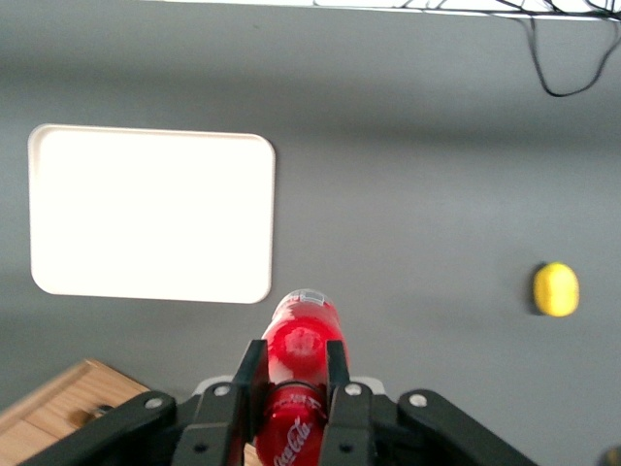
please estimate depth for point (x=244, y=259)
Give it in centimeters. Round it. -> approximately 60 cm
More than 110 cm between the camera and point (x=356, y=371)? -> no
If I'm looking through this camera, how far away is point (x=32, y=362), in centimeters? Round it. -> approximately 61 cm
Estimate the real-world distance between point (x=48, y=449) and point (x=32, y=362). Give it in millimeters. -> approximately 686 mm
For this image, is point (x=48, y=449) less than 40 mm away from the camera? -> no
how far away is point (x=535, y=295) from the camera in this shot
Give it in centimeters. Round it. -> approximately 62 cm
